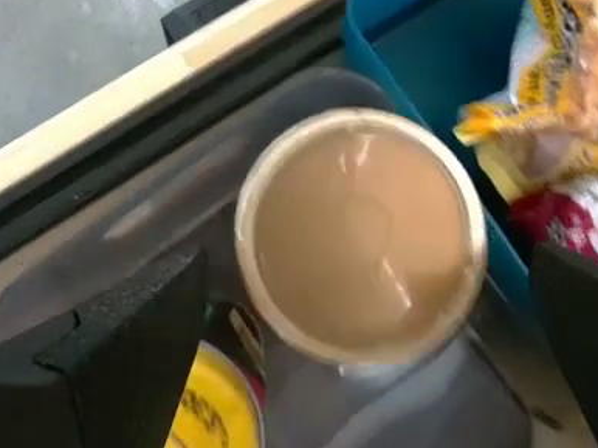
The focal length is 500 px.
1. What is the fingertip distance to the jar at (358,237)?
0.8 centimetres.
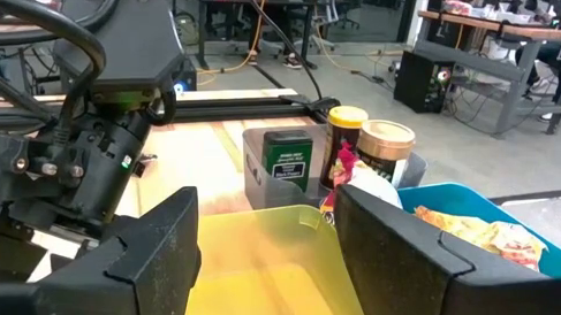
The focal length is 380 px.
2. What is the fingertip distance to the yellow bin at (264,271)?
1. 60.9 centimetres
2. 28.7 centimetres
2.
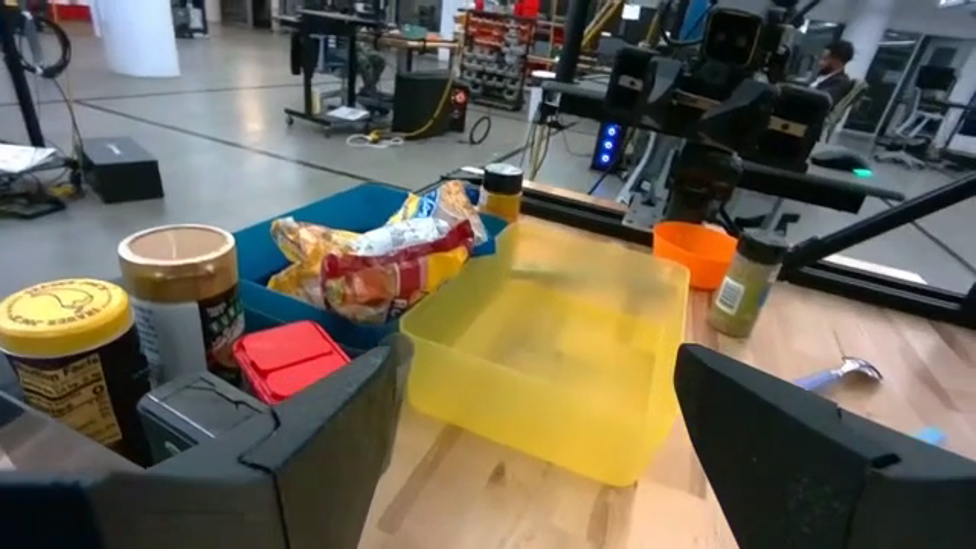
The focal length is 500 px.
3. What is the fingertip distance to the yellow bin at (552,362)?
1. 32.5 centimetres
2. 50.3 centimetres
1.
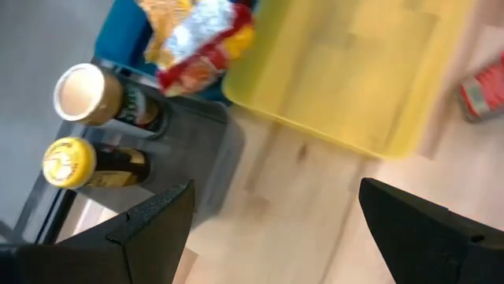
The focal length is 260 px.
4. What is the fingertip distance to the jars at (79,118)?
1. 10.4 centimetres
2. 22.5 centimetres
2.
